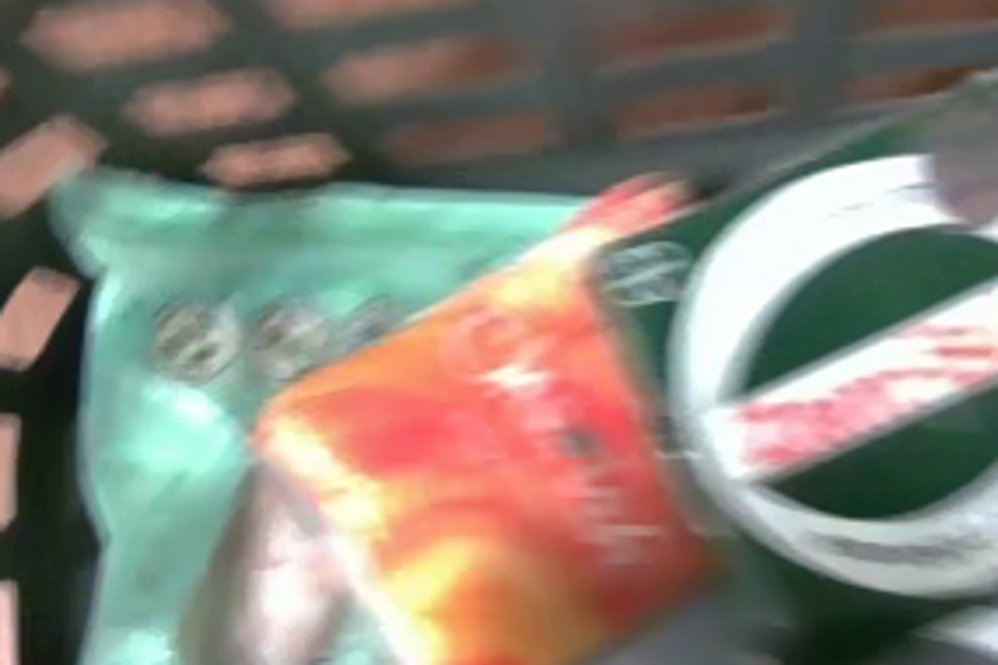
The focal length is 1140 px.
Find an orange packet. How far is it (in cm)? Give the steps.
Location: (460, 446)
Edge pixels: (451, 298), (663, 611)
Apparent size = sqrt((663 - 451)^2 + (611 - 298)^2) = 378 px
Physical size ≈ 5.4 cm
Depth = focal length * physical size / apparent size = 1140 * 5.4 / 378 = 16.3 cm
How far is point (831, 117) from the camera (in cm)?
18.4
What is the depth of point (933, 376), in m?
0.142
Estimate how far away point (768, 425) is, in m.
0.144
